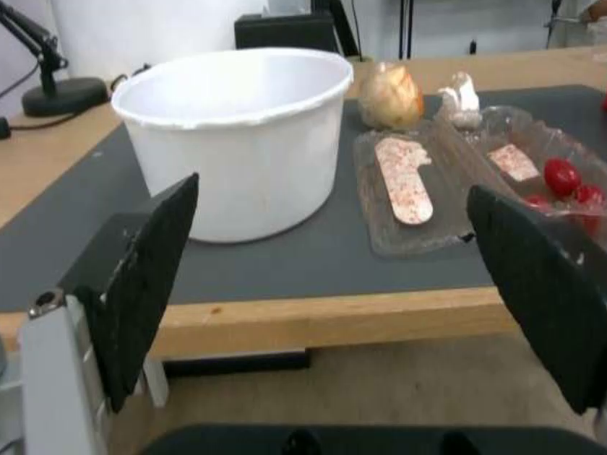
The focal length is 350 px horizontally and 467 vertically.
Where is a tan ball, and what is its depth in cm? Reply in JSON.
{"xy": [389, 95], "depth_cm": 44.7}
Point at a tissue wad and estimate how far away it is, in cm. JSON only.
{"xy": [460, 97], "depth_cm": 46.5}
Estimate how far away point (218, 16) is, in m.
0.813
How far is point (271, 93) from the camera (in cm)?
42.6
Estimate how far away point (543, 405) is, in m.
1.055
